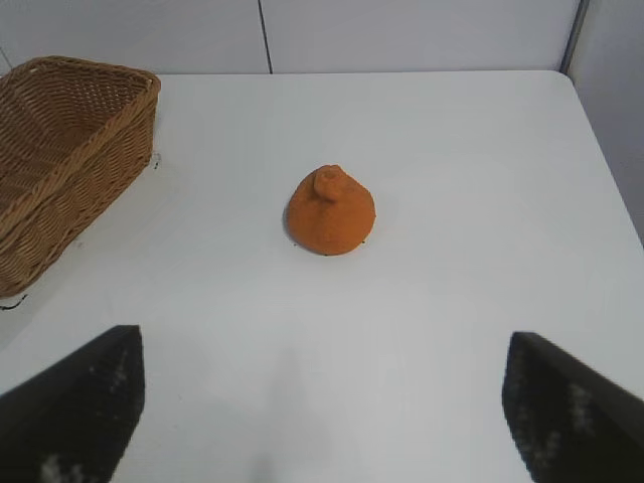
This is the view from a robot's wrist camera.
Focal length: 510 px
* **depth of the spot at (18, 219):** 40 centimeters
* **depth of the spot at (116, 456):** 11 centimeters
* **depth of the spot at (108, 438):** 10 centimeters
* **depth of the spot at (381, 312):** 42 centimeters
* **depth of the spot at (599, 66):** 61 centimeters
* **depth of the spot at (286, 333):** 41 centimeters
* **line length the spot at (18, 219) to the spot at (73, 273):** 9 centimeters
